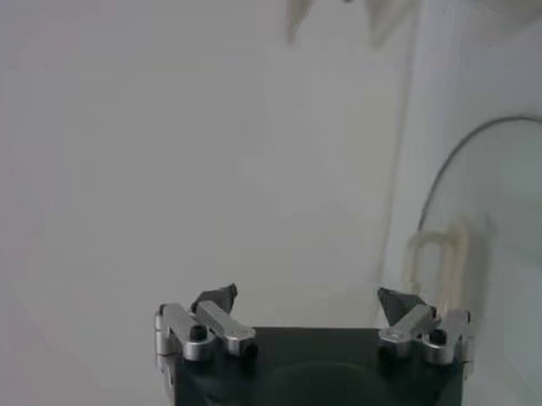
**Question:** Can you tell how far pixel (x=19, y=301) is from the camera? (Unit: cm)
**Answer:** 59.6 cm.

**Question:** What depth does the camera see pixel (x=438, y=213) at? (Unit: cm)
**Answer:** 38.7 cm.

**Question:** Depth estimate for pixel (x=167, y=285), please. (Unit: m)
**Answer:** 0.586 m.

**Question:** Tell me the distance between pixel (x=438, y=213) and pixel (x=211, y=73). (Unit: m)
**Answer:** 0.369 m.

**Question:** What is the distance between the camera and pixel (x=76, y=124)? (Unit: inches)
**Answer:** 21.8 in.

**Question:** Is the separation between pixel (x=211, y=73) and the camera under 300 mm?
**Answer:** No.

